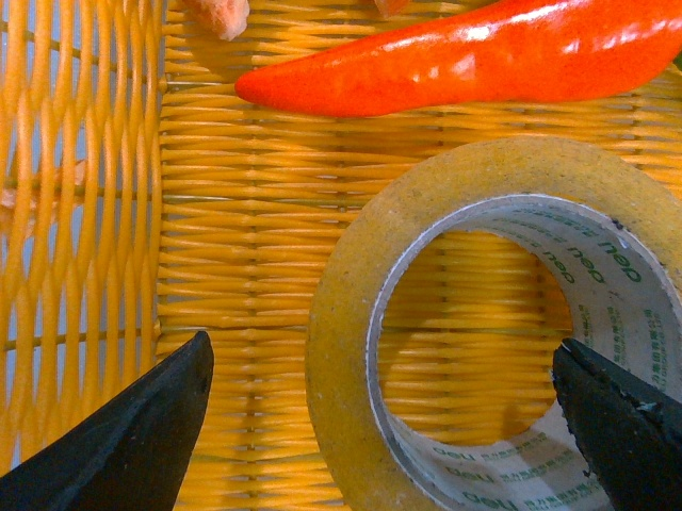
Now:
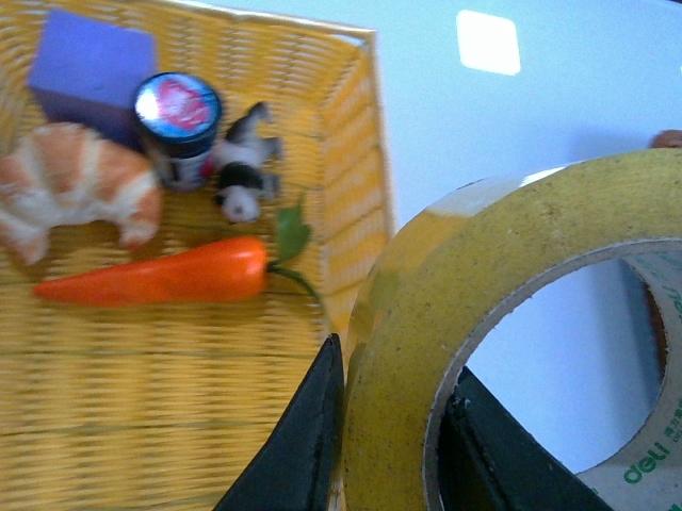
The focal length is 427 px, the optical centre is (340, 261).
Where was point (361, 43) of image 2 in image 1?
out of view
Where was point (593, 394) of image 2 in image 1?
out of view
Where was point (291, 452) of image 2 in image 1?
on the gripper
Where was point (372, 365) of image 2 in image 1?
moved
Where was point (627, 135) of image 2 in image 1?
out of view
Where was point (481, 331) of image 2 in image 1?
moved
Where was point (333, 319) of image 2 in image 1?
out of view
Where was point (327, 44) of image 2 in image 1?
out of view
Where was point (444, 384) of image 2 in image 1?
on the gripper
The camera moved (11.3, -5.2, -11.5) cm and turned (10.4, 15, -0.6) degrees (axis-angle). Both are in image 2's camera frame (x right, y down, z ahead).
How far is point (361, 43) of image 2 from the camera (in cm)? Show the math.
Same point in image 1: out of view, so can't triangulate
Depth ≈ 31.6 cm
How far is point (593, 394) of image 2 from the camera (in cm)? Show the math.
Same point in image 1: out of view, so can't triangulate
Depth ≈ 35.3 cm
